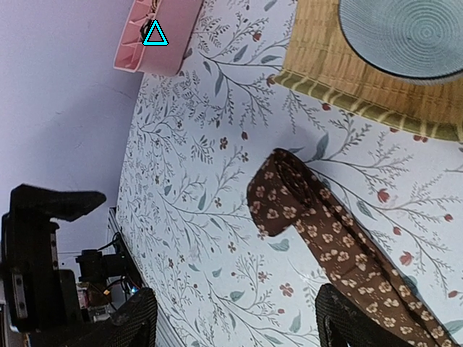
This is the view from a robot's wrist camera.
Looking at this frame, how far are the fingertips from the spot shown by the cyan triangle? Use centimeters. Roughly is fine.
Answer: 41 centimetres
